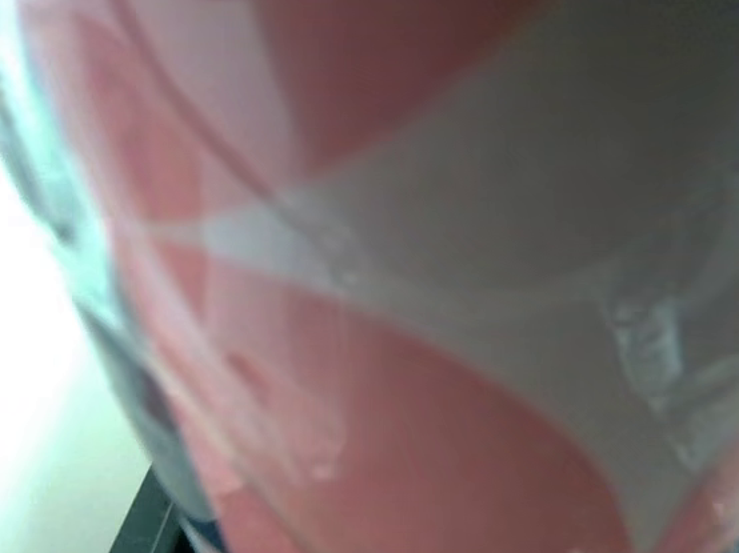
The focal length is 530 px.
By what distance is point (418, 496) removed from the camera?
88 millimetres

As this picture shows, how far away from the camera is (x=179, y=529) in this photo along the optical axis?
2.79 inches

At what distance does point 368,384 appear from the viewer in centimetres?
10.8

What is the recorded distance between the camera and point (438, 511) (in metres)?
0.086

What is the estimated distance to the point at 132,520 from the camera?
69mm

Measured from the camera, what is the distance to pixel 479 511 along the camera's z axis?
0.283 ft

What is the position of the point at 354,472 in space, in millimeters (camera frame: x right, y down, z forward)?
(-3, 34, 91)

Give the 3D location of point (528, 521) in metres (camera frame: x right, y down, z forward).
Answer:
(0.027, 0.041, 0.085)

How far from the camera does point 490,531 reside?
0.083 meters

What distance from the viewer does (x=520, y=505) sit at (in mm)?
87

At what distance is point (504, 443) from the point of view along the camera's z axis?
97mm
